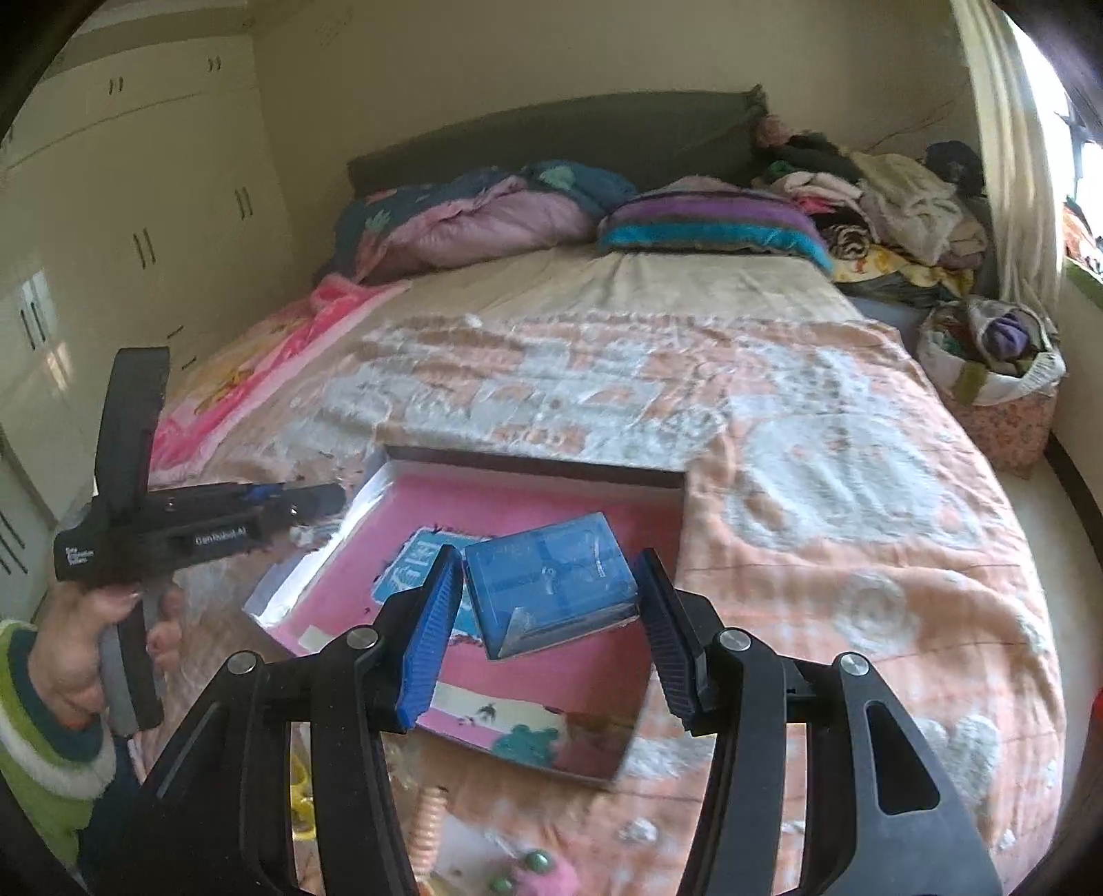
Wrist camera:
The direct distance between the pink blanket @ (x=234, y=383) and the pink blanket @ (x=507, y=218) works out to 35.5 inches.
